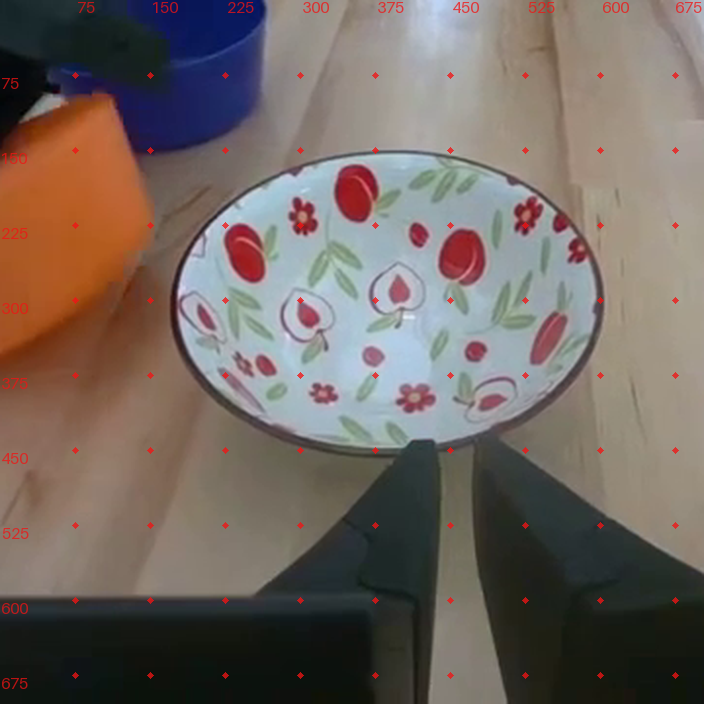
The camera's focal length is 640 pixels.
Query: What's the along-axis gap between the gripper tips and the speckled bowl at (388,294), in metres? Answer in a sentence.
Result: The approach depth from the fingertips to the speckled bowl at (388,294) is about 0.129m.
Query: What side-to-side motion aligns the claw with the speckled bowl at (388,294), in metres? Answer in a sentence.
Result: The side-to-side move that centers the gripper on the speckled bowl at (388,294) is 0.016m left.
